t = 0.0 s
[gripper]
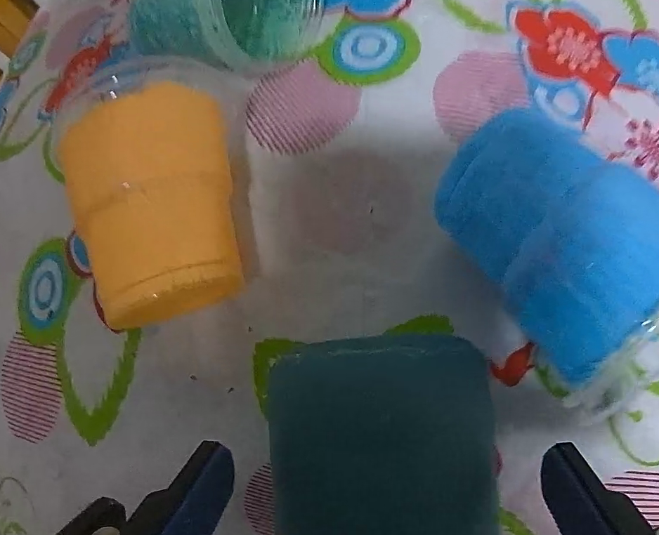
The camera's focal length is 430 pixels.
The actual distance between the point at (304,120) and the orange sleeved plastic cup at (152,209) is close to 3.4 inches.
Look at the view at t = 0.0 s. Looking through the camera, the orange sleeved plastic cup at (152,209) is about 5.0 inches away.
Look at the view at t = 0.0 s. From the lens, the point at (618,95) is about 6.3 inches away.
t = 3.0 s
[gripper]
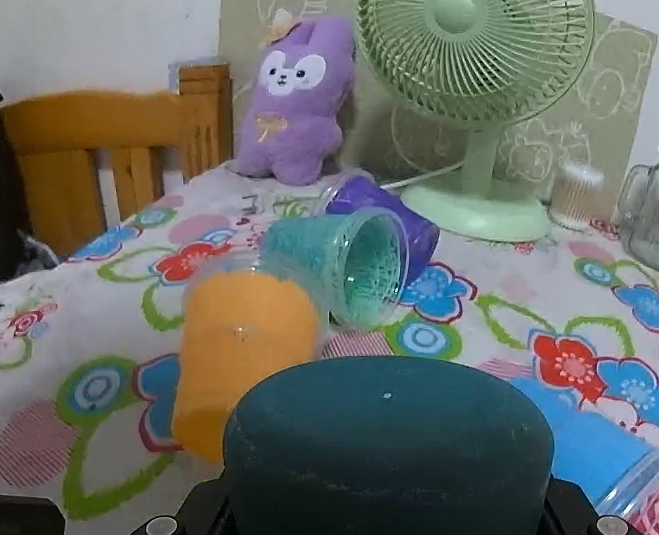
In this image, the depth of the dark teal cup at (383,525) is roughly 2.2 inches.
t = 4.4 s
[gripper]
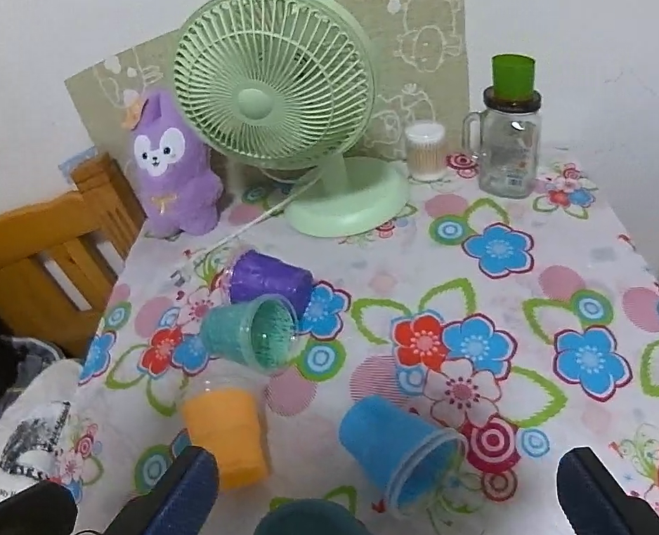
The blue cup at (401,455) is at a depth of 10.3 inches.
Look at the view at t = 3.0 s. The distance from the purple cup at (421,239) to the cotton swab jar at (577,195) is 10.6 inches.
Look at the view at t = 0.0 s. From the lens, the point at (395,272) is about 6.2 inches away.
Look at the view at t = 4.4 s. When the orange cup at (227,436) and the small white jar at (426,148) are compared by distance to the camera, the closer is the orange cup.
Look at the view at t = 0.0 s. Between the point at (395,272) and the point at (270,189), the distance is 2.5 inches.
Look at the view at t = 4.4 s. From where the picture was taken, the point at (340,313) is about 17.9 inches away.
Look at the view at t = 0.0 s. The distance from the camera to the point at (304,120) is 7.3 inches.
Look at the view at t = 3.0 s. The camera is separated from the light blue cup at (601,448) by 4.4 inches.
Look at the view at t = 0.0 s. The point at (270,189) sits 7.0 inches from the camera.
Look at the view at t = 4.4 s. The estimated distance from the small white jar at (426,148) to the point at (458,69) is 5.3 inches.
